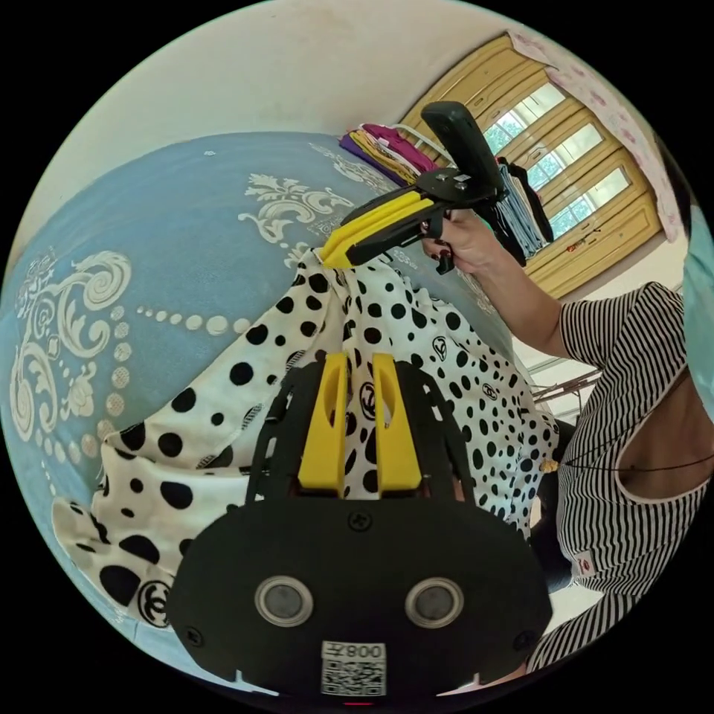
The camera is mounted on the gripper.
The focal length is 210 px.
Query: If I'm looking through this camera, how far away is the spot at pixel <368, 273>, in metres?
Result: 0.211m
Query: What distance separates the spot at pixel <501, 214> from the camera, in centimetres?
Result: 48.4cm
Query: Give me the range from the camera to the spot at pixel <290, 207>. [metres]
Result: 0.221m
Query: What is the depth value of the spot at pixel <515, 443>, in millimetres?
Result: 262mm
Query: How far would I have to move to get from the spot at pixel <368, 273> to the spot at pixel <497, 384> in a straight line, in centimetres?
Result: 27.1cm
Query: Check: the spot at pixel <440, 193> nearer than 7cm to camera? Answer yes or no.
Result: no
